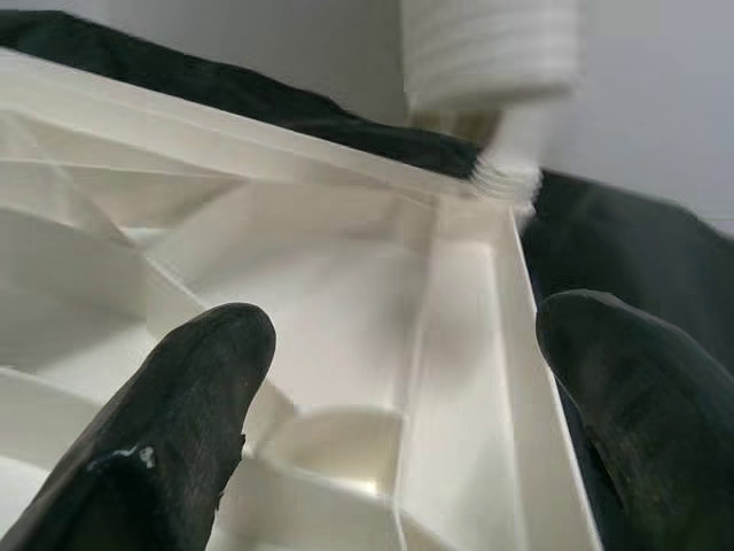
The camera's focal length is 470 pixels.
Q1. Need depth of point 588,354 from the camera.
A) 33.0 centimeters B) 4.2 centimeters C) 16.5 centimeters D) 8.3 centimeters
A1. D

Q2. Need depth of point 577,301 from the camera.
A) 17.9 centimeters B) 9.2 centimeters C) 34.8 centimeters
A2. B

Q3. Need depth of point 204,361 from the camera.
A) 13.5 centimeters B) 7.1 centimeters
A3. B

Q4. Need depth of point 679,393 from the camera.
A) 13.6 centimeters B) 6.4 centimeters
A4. B

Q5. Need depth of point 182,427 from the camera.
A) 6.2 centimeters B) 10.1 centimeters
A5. A

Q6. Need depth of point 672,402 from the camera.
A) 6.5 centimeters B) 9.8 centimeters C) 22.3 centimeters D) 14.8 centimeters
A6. A

